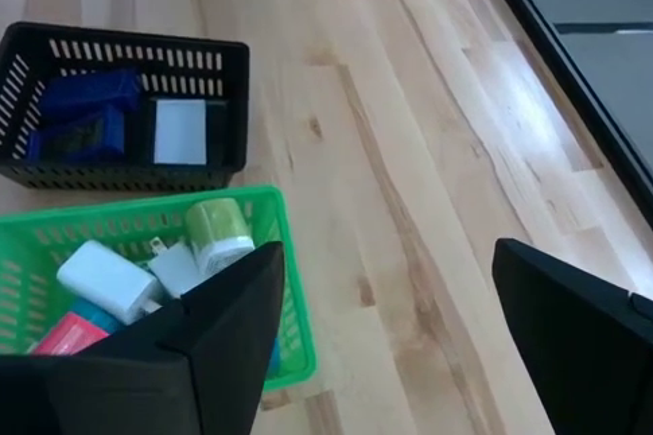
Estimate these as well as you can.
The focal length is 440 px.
(1) To aim at the black basket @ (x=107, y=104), where should the TCP go, across and up or down?
Solution: Pointing the fingers straight at the black basket calls for a shift of 184 mm to the left and 6 mm up.
(2) How much approach distance remains between the fingertips and the white block?
Solution: Along the tool axis, the white block sits beyond the tool tip by 215 mm.
(3) What's the lateral misalignment of the white block relative to the jaws?
Solution: The horizontal offset in the image from the tool tip to the white block is 141 mm to the left.
